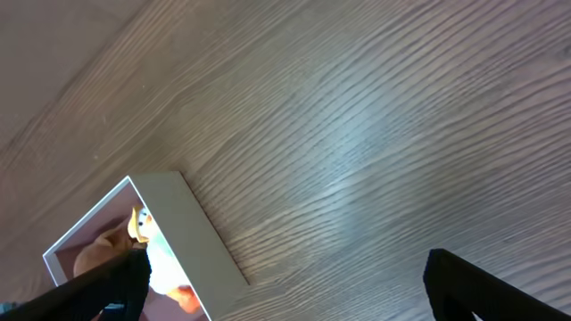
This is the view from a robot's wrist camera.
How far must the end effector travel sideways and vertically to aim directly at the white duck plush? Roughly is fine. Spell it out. left by fourteen centimetres, down by twenty-one centimetres
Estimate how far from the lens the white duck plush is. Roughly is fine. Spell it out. thirty-five centimetres
